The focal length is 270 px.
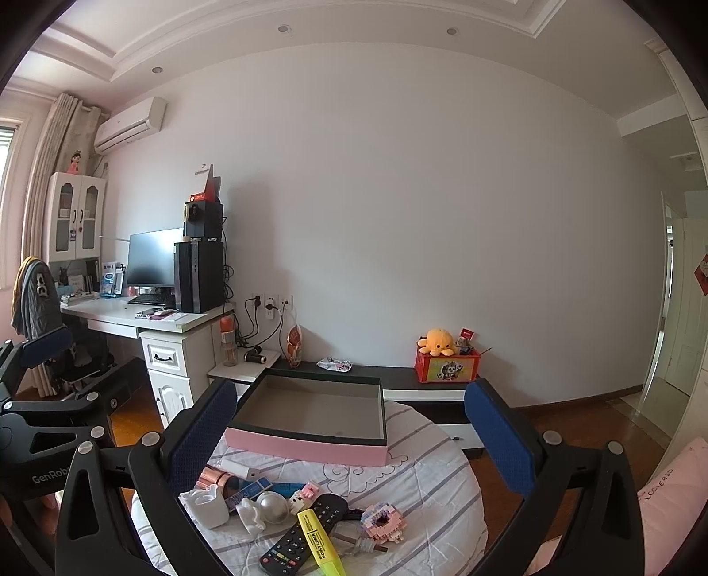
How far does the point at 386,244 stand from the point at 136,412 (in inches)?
76.92

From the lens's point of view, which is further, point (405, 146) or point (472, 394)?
point (405, 146)

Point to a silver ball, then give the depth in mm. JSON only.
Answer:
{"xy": [272, 507], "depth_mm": 261}

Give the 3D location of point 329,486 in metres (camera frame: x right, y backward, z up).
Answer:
(-0.028, -0.343, -0.275)

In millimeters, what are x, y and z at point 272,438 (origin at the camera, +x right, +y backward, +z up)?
(-124, -395, -221)

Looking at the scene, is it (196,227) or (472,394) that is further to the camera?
(196,227)

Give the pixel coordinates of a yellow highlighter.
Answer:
(320, 541)

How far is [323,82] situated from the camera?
1.304 meters

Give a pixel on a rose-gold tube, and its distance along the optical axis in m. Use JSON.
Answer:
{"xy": [212, 478], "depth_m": 0.294}

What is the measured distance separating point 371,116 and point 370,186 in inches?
18.21

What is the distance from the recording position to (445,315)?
4.897 feet

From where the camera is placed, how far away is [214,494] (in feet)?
0.872

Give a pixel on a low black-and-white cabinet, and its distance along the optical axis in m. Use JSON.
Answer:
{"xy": [398, 385], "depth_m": 1.323}

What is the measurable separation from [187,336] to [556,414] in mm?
2433

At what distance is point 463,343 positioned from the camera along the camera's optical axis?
1.442 m

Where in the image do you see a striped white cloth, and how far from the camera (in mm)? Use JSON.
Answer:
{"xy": [438, 483], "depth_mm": 341}

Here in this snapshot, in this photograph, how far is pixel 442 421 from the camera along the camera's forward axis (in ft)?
3.912

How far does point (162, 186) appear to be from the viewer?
1.474m

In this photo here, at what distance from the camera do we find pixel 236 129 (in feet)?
4.552

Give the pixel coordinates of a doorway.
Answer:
[681, 310]

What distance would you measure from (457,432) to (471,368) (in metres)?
0.345

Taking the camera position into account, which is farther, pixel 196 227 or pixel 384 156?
pixel 384 156

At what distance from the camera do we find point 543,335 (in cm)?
147.0
